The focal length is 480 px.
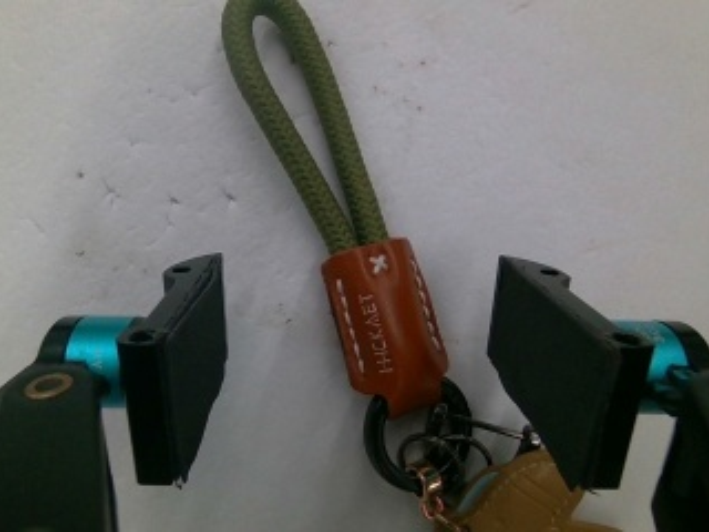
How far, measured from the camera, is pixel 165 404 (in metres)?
0.065

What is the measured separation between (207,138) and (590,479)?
10.5 centimetres

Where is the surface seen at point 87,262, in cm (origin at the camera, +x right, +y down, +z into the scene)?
(-6.6, -0.1, 11.2)

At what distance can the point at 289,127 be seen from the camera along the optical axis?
109 mm

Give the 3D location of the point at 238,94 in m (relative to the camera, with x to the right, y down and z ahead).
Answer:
(-0.029, -0.043, 0.118)

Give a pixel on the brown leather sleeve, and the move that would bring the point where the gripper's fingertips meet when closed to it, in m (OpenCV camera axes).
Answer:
[384,320], offset (0.006, 0.006, -0.006)

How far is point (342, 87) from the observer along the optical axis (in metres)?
0.121

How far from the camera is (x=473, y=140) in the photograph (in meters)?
0.123

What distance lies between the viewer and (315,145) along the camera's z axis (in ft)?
0.393

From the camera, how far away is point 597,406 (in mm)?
69

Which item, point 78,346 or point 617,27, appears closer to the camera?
point 78,346

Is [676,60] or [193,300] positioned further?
[676,60]

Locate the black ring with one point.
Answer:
(397, 437)

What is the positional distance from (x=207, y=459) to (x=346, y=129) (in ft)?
0.287

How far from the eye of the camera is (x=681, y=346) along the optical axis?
77 mm

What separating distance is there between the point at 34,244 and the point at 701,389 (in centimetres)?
13.3

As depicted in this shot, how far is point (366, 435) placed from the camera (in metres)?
0.111
